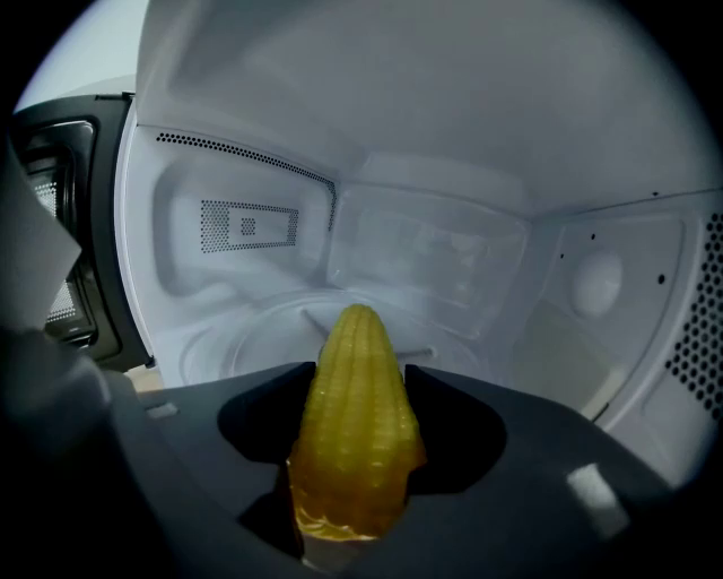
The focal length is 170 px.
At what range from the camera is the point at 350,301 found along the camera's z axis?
0.255 meters

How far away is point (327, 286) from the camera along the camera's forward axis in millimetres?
290

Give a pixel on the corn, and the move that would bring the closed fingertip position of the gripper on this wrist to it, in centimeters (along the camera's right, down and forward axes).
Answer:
(356, 408), offset (0.4, 0.2, -4.0)

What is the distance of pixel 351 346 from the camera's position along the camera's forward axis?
0.099 m

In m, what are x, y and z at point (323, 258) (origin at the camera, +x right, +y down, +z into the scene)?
(-0.072, -0.049, 0.312)

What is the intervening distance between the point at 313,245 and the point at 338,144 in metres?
0.173

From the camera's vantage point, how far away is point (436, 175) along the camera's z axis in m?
0.184

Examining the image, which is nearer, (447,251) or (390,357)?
(390,357)

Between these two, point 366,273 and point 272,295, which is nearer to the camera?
point 272,295

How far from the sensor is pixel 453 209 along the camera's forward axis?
221mm

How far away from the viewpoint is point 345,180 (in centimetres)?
25.0

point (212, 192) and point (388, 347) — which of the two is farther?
point (212, 192)

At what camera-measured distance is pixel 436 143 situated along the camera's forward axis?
0.128 metres

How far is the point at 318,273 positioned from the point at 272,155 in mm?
197

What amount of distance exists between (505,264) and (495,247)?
3.0 centimetres

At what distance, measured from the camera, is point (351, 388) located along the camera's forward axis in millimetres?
75

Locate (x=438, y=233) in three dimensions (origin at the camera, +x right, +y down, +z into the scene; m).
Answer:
(0.116, -0.077, 0.239)

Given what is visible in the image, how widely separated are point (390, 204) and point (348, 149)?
110 millimetres
